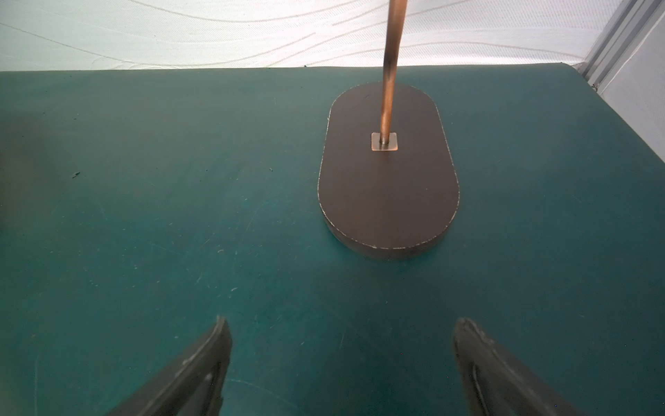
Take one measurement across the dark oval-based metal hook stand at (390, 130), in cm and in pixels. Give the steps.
True size ≈ 13.5 cm
Edge pixels: (323, 150), (439, 117)
Size in the image = √((439 − 323)² + (150 − 117)²) = 121 px
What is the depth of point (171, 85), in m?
0.395
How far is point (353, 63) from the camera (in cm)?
40.3
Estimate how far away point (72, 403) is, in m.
0.149
